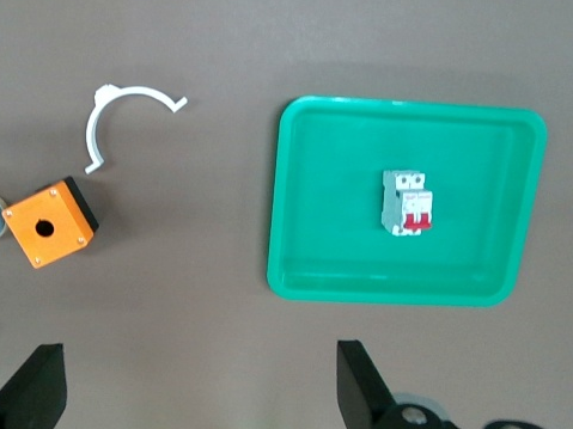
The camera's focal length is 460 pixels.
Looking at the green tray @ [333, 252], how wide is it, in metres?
The green tray @ [333, 252]: about 0.327m.

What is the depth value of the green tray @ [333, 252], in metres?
That's 0.619m.

